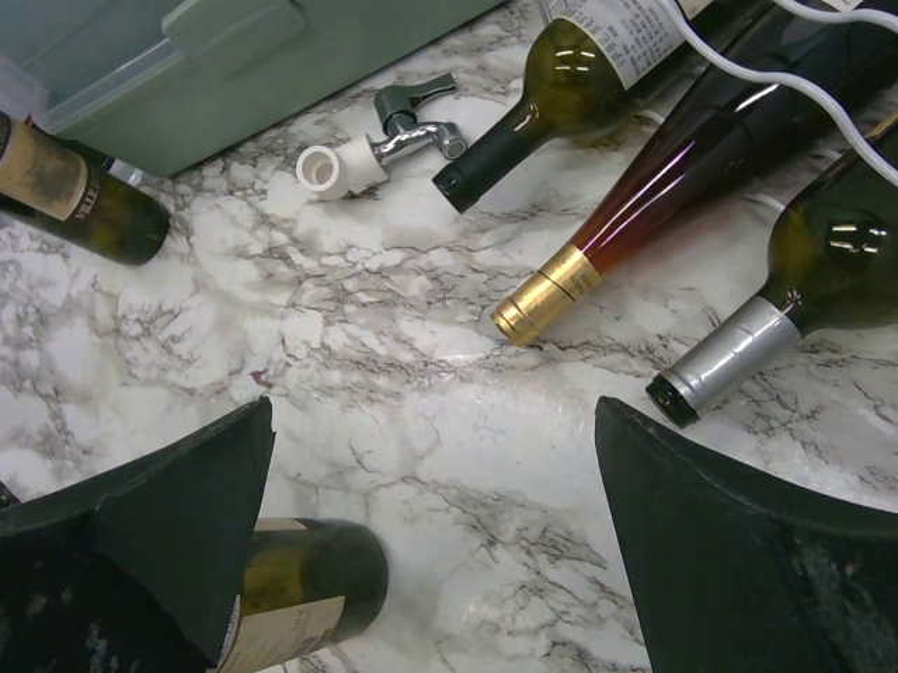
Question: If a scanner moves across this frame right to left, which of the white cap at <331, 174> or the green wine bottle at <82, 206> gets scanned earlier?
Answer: the white cap

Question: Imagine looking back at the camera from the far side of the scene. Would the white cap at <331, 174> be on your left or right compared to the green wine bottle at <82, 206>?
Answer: left

